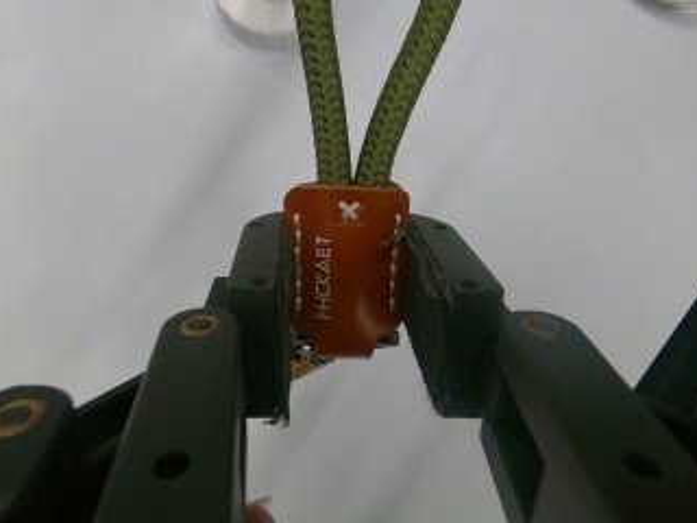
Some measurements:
From the camera, how far is the spot at <482, 35>? ~9.8 inches
Compute the depth of the spot at <641, 168> in camera coordinates. ~10.1 inches
Find the distance between the spot at <425, 258> and the spot at <469, 195>. ~6.5 inches
Quick check: how far is the spot at <382, 31> from the spot at <186, 358>? ~8.8 inches
Can you estimate how far the spot at <482, 35> is from the spot at <532, 68>? ~1.2 inches
is the spot at <186, 358> nearer to camera compared to the spot at <532, 68> yes
Taking 13 inches as the threshold, is the spot at <382, 31> beyond it from the camera? no
The spot at <469, 195> and the spot at <425, 258>: which is further from the camera? the spot at <469, 195>
